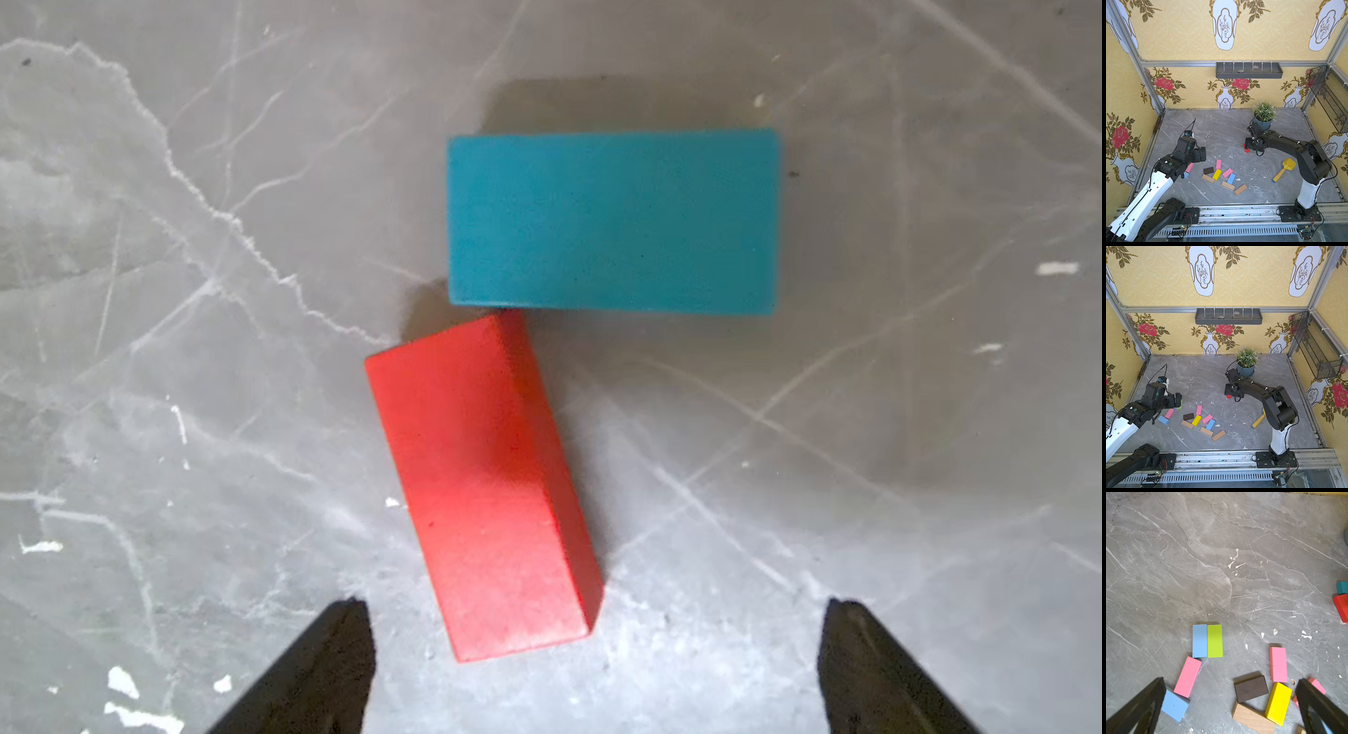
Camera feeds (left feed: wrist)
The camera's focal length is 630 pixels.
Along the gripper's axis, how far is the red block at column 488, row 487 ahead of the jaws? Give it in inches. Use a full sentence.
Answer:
Ignoring sideways offset, the red block at column 488, row 487 is ahead of the fingertips along the gripper's axis by 1.1 in.
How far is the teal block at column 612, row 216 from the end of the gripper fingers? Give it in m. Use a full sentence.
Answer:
From the end effector fingertips to the teal block at column 612, row 216 it is 0.063 m.
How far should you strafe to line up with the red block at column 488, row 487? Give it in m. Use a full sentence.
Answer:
The off-center distance of the red block at column 488, row 487 from the gripper centerline is 0.018 m to the left.
